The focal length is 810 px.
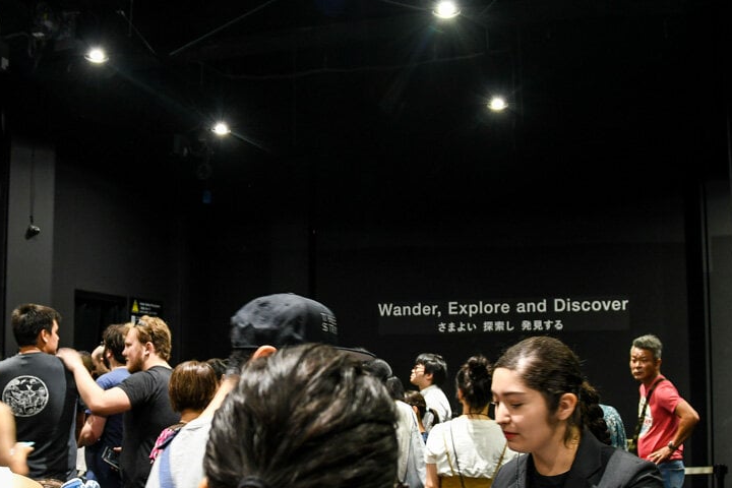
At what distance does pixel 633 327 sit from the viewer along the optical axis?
8826 mm

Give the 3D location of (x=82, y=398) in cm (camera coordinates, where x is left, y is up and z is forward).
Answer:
(129, -70, 360)

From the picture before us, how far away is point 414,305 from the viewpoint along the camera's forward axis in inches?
371

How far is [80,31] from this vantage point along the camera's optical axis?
629cm

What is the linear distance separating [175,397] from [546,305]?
6.41 m

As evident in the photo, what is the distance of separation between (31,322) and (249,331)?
9.06ft

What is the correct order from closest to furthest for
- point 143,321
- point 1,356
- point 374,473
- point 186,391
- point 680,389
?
point 374,473, point 186,391, point 143,321, point 1,356, point 680,389

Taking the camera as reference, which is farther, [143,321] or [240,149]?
[240,149]

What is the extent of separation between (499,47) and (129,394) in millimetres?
5495

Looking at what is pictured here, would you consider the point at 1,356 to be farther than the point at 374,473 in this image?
Yes

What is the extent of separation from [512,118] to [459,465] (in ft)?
19.8

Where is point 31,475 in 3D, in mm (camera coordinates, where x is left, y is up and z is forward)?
(1695, -1169, 3960)

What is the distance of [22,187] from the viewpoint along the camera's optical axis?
7208 mm

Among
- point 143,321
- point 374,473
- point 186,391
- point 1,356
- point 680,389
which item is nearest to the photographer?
point 374,473

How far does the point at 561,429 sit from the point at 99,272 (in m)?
7.53

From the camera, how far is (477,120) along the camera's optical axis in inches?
366

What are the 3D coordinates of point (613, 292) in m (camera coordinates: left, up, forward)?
(-2.67, -0.53, 8.93)

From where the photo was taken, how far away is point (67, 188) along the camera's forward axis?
8093mm

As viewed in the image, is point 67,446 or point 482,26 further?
point 482,26

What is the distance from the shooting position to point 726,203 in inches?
347

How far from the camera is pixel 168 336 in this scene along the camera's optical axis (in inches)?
156

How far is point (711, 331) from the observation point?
864 cm

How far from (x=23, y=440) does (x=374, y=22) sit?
4195 millimetres
